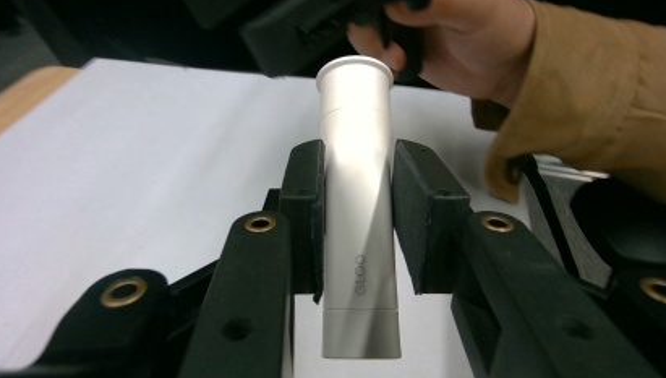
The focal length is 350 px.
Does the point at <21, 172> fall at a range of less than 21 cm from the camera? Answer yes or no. no
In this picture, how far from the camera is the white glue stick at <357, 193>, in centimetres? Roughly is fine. 10 cm
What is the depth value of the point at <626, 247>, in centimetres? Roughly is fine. 26 cm
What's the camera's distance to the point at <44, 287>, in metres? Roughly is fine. 0.24 m
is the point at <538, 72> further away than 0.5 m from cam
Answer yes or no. no
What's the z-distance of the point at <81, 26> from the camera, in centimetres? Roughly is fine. 115 cm
